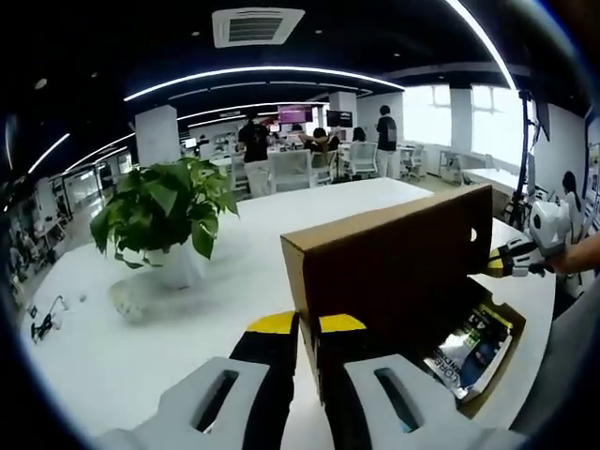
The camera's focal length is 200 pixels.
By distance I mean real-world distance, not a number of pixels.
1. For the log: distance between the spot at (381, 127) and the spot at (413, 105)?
2936 millimetres
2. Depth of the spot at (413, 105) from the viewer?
4480 millimetres
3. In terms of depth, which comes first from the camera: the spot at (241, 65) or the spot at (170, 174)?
The spot at (170, 174)
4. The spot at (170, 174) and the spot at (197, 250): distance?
141 millimetres
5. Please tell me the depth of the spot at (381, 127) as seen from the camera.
3069 millimetres
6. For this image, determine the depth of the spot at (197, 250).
302 millimetres
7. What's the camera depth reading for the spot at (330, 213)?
744 millimetres
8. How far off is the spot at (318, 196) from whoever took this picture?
933 millimetres
